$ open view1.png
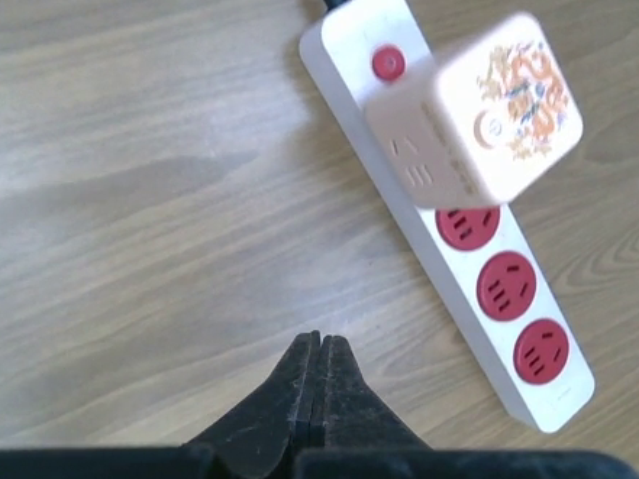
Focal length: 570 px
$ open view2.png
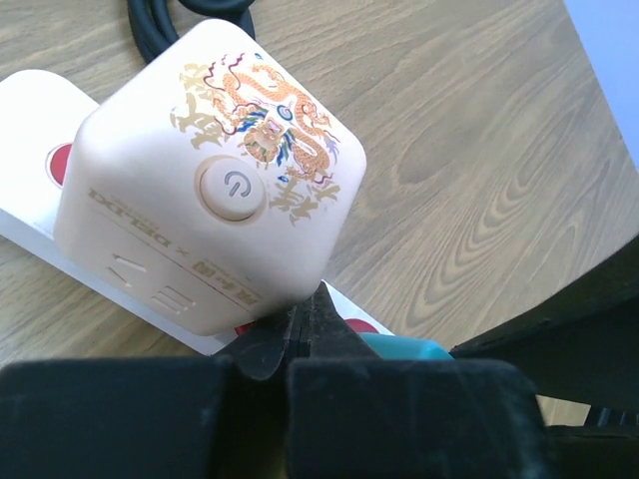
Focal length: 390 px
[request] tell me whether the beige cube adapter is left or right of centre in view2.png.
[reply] Left
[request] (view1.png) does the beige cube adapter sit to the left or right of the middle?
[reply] Right
